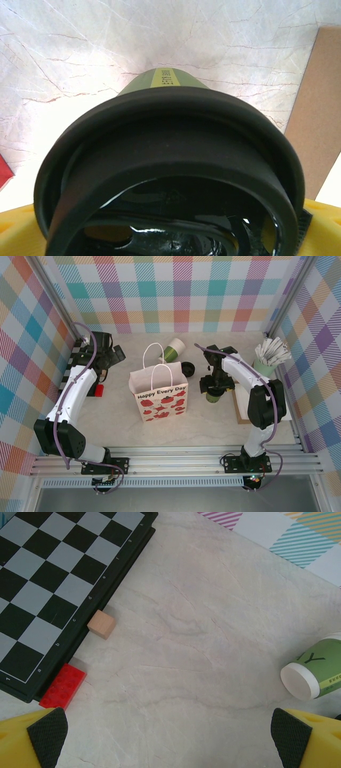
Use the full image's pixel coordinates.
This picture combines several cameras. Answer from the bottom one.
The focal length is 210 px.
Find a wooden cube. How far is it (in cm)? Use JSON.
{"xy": [102, 624], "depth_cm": 30.7}
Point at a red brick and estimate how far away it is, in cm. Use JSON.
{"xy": [62, 686], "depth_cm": 28.6}
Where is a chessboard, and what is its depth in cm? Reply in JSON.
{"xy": [48, 581], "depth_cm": 29.9}
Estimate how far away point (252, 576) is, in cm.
41.8
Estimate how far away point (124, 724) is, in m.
0.306
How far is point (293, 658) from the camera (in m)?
0.386
